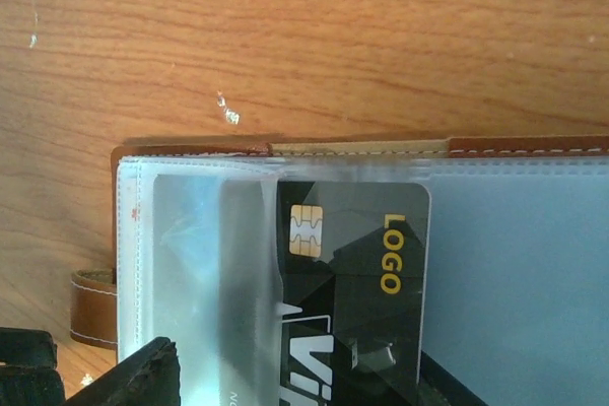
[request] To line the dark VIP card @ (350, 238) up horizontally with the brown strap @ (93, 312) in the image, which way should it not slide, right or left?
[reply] Right
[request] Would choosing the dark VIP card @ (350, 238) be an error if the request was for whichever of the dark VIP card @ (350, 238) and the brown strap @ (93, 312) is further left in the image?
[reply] Yes
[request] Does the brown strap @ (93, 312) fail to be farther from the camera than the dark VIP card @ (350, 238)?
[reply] No
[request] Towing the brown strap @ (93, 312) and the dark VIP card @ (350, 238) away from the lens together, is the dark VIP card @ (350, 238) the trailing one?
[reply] Yes
